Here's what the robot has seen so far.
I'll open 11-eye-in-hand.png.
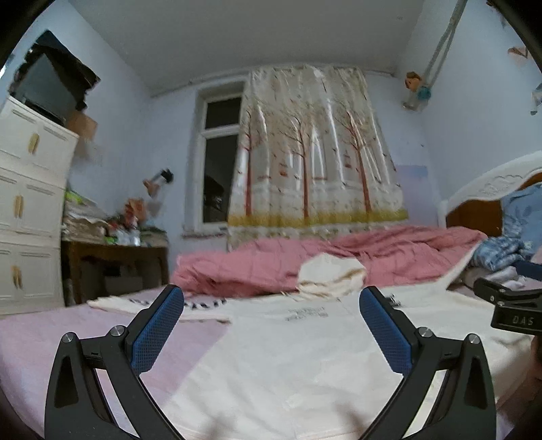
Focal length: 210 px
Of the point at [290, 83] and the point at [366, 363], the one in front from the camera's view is the point at [366, 363].
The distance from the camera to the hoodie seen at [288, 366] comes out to twenty-six centimetres.
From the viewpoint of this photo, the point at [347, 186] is one hundred forty centimetres away.
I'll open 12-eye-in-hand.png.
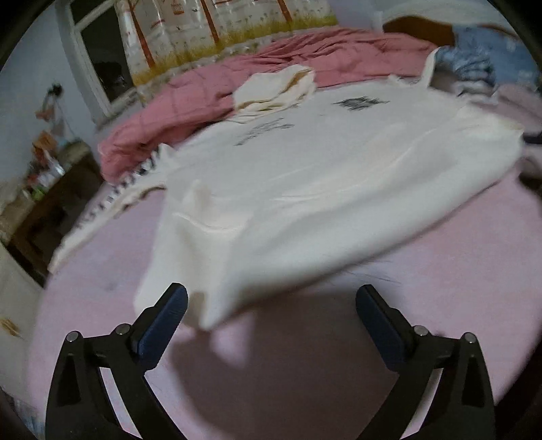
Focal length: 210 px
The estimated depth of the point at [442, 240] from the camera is twelve centimetres.
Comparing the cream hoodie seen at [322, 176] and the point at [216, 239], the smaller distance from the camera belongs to the point at [216, 239].
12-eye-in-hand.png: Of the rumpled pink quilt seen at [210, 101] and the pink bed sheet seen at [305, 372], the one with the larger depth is the rumpled pink quilt.
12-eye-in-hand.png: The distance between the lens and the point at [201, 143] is forty-six centimetres.
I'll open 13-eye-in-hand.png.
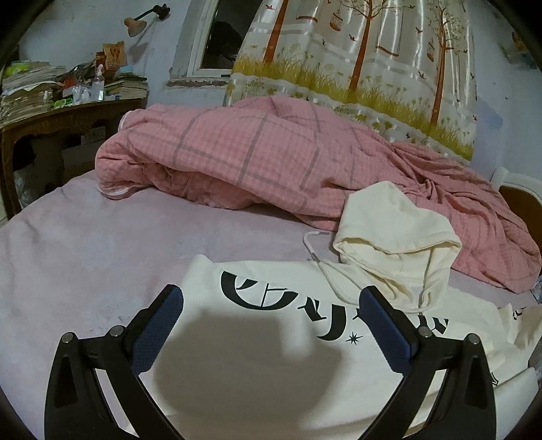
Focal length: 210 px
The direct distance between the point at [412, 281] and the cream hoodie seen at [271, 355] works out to twenty-eight centimetres.
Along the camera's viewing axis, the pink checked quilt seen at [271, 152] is thirty-three centimetres out.
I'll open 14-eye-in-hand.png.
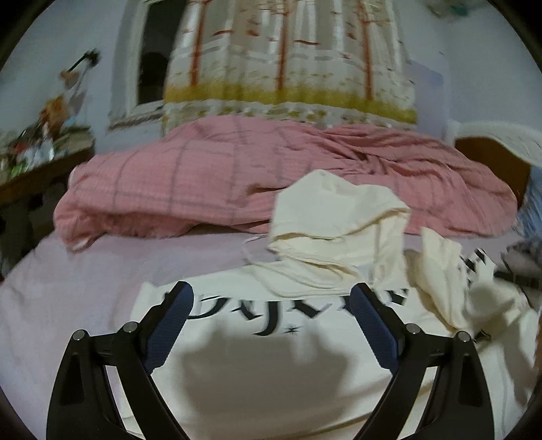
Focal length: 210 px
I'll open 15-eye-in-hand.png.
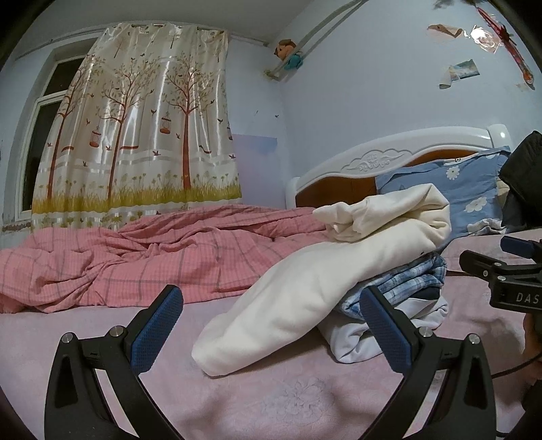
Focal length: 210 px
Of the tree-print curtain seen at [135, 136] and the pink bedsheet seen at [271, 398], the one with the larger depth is the tree-print curtain.
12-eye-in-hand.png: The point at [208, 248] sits seventeen centimetres from the camera.
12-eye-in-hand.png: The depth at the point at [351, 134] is twenty-seven centimetres.
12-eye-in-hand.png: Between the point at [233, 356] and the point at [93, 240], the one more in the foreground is the point at [233, 356].
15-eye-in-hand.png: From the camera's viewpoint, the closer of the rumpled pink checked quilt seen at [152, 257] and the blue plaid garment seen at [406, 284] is the blue plaid garment.
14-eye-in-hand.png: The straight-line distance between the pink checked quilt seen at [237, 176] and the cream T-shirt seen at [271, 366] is thirty-three centimetres.
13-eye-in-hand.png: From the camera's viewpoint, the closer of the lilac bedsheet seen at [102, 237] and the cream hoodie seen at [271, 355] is the cream hoodie.
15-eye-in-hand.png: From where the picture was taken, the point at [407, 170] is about seventy-four centimetres away.
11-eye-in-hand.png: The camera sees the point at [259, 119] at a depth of one hundred fifty-two centimetres.
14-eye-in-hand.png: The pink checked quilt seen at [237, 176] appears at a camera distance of thirty-nine centimetres.
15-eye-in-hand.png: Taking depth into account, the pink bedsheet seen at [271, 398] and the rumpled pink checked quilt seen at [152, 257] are fifty-two centimetres apart.
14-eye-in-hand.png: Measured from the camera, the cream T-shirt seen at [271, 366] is eighteen centimetres away.
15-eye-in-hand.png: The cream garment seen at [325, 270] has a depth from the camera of twenty-two centimetres.
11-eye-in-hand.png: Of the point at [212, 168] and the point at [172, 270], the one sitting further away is the point at [212, 168].
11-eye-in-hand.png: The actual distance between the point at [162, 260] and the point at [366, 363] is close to one hundred sixty-six centimetres.
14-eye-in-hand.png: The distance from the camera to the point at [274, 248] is thirty-five centimetres.
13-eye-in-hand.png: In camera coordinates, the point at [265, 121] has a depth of thirty-five centimetres.
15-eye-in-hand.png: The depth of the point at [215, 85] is one hundred twenty-five centimetres.
